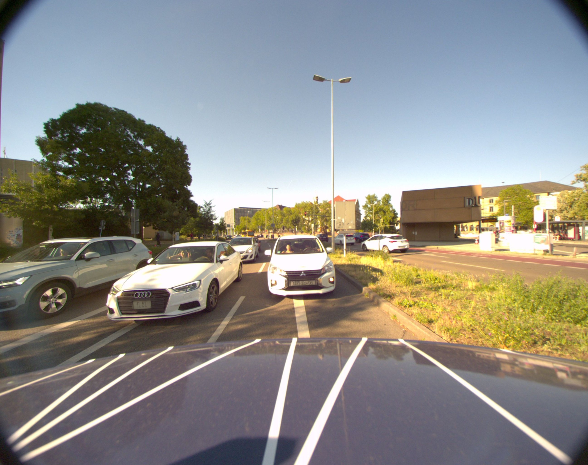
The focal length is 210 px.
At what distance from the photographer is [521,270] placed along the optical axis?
8.52 meters

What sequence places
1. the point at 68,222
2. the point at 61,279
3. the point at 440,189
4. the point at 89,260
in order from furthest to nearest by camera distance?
the point at 440,189 > the point at 68,222 > the point at 89,260 > the point at 61,279

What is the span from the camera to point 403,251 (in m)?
14.7

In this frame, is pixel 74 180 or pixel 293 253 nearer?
pixel 293 253

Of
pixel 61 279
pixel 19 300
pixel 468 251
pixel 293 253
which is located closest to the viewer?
pixel 19 300

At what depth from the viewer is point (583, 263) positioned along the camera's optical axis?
9.88 metres

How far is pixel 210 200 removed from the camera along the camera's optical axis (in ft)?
107

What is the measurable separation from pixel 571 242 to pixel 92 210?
70210 mm

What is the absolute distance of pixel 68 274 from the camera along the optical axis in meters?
4.61

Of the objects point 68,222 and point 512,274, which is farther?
point 68,222

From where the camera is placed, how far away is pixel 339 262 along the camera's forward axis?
1028cm

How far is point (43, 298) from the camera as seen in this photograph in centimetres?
407

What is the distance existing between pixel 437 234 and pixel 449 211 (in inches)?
190

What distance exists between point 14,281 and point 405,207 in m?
34.7

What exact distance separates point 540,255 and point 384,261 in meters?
9.50

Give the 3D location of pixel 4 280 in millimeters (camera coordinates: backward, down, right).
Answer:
(-3822, 840, -5377)

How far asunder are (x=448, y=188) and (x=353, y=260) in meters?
25.7

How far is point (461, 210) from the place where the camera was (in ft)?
90.8

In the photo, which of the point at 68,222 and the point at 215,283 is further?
the point at 68,222

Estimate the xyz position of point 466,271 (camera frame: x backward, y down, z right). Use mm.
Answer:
(-8561, 1524, 7097)

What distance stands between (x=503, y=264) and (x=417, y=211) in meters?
21.7

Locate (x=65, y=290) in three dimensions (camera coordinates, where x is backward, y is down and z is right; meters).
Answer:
(-4.52, 1.22, -5.02)

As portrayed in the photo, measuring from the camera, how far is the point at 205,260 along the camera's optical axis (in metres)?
6.57
